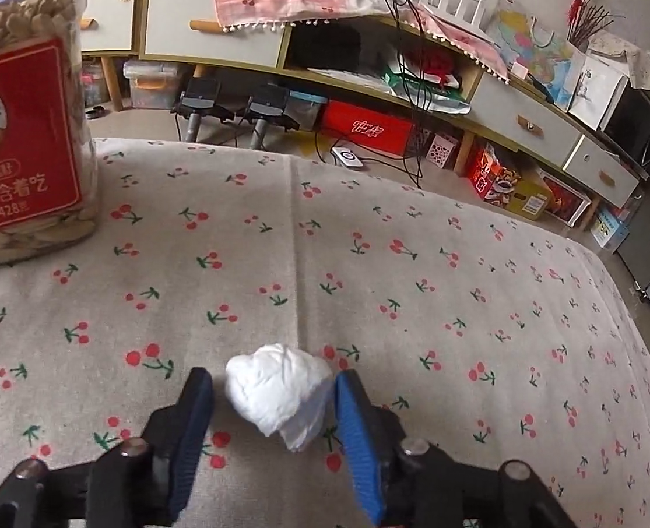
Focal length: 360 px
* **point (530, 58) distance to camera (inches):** 38.4
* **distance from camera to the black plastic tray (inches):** No black plastic tray in this image.
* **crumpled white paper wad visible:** YES.
